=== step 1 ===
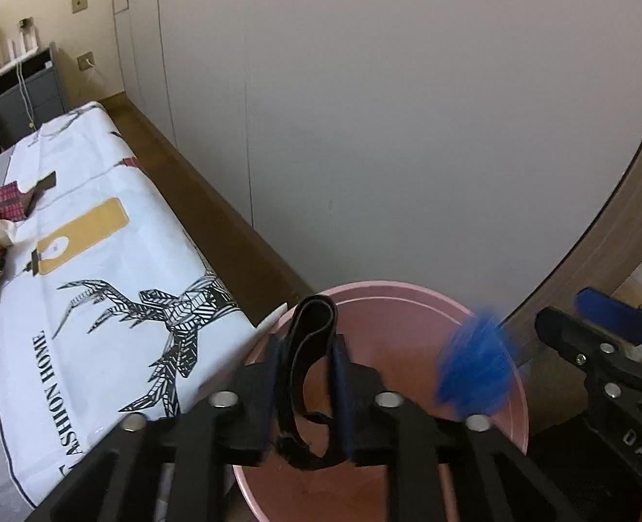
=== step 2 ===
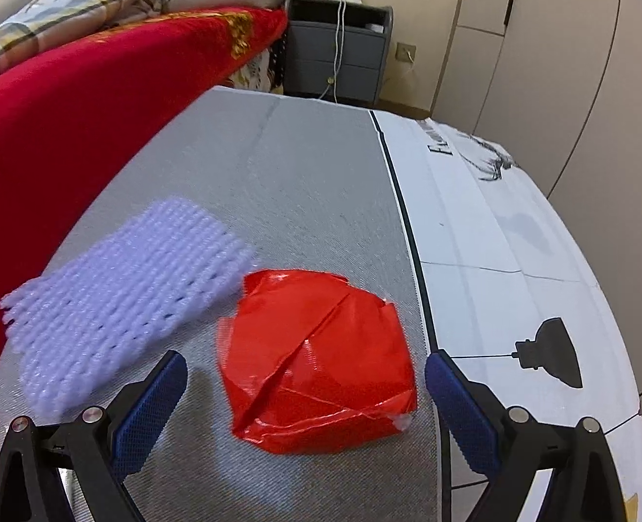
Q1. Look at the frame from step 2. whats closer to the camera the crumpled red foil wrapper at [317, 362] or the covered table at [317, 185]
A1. Between the covered table at [317, 185] and the crumpled red foil wrapper at [317, 362], the nearer to the camera turns out to be the crumpled red foil wrapper.

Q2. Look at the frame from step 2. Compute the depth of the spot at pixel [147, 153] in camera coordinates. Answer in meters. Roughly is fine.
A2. The spot at pixel [147, 153] appears at a camera distance of 0.23 metres.

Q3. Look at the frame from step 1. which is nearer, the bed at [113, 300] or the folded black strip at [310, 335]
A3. For the bed at [113, 300] versus the folded black strip at [310, 335], closer to the camera is the folded black strip.

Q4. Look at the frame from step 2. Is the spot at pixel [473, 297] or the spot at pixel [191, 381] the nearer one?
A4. The nearer to the camera, of the spot at pixel [473, 297] and the spot at pixel [191, 381], is the spot at pixel [191, 381].

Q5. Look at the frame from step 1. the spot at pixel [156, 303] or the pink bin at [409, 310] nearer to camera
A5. Out of the spot at pixel [156, 303] and the pink bin at [409, 310], closest to the camera is the spot at pixel [156, 303].

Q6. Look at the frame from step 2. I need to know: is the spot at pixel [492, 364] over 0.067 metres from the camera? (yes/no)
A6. yes

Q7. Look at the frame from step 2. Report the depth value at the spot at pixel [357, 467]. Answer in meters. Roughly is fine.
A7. The camera sees the spot at pixel [357, 467] at a depth of 0.10 metres.

